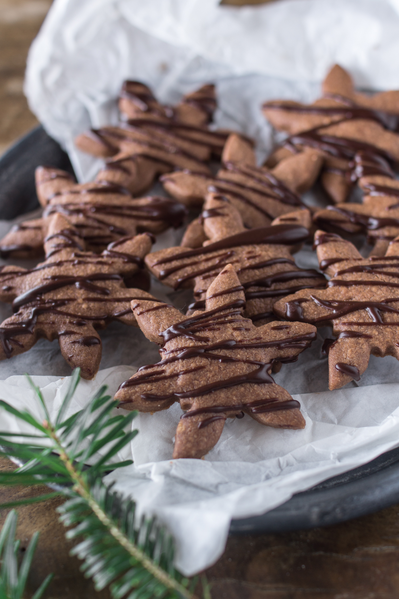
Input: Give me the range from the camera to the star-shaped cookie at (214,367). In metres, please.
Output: roughly 0.260 m
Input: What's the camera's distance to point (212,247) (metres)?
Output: roughly 0.295 m
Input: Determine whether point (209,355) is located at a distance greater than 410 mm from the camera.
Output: no
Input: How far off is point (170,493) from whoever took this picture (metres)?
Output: roughly 0.242 m
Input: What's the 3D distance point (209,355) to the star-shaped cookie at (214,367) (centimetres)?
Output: roughly 0.5 cm
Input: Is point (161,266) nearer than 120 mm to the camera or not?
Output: no
